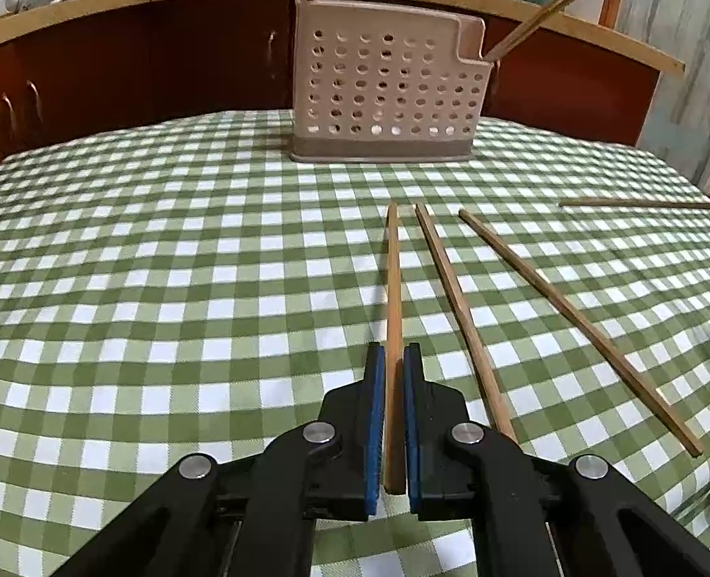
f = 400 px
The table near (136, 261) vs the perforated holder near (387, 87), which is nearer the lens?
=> table
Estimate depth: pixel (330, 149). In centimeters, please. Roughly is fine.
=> 34
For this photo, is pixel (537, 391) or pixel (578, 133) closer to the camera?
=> pixel (537, 391)
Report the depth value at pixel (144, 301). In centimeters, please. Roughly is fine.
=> 21
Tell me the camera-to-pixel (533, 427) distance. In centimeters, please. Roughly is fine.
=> 17
